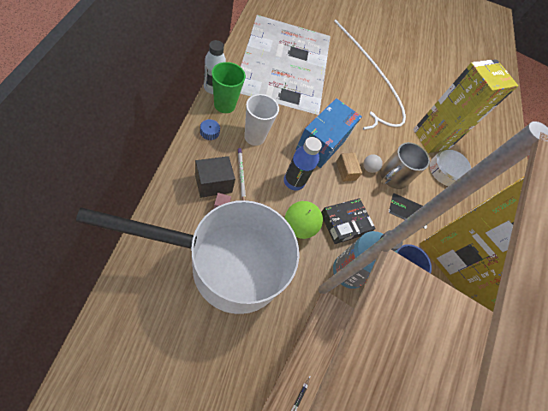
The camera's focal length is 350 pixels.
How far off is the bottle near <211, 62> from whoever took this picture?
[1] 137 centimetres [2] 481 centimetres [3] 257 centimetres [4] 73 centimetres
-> 4
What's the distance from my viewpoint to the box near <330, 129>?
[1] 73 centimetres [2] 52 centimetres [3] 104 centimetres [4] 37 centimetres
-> 1
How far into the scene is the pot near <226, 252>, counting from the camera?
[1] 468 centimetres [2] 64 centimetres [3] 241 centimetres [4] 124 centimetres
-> 2
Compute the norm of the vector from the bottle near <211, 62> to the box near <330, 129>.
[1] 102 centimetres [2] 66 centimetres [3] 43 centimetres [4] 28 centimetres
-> 4
